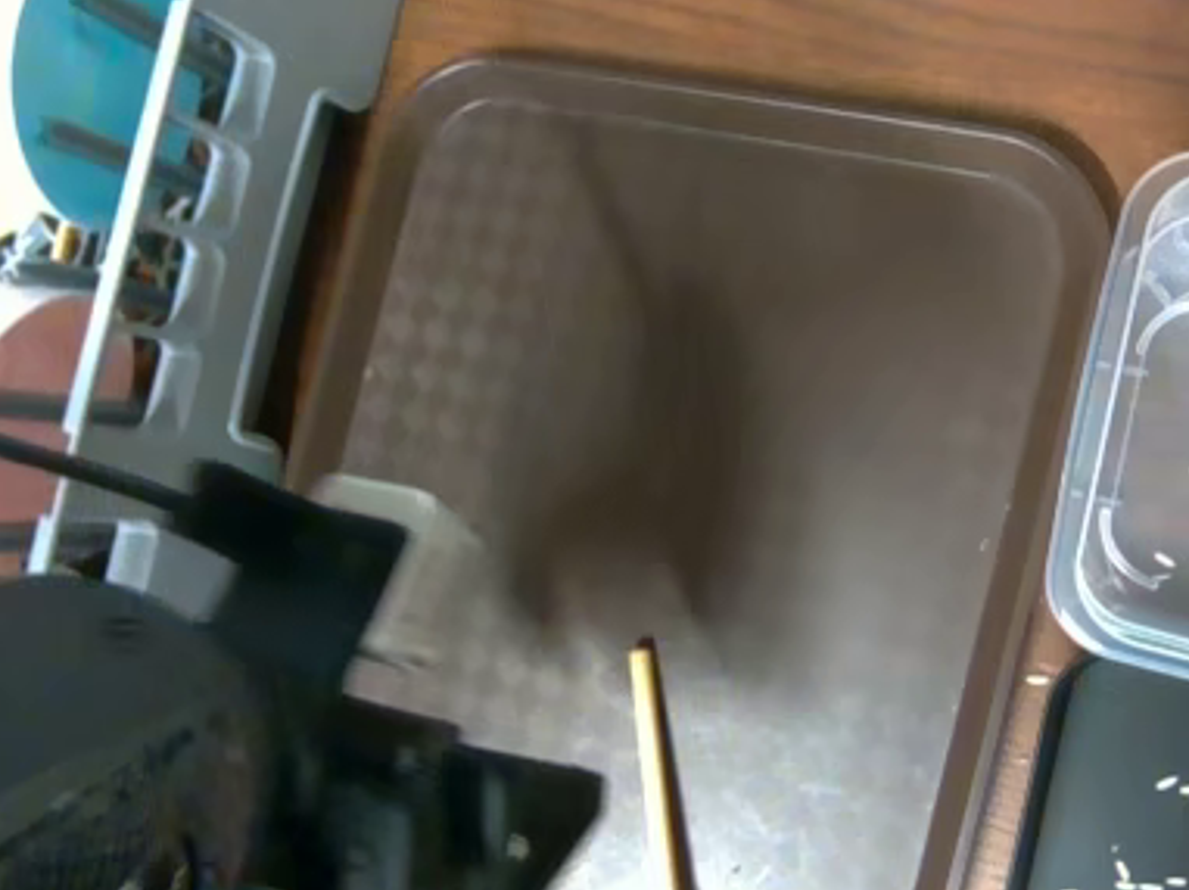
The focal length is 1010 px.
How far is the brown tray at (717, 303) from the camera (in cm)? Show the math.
Physical size ≈ 30.8 cm
Opposite edges: (294, 458), (1025, 612)
Size in pixels = √((1025 - 294)² + (612 - 458)²) = 747 px
Depth = focal length × physical size / size in pixels = 1010 × 30.8 / 747 = 41.6 cm
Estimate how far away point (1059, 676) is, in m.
0.35
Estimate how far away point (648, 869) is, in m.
0.38
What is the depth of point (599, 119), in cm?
41.8
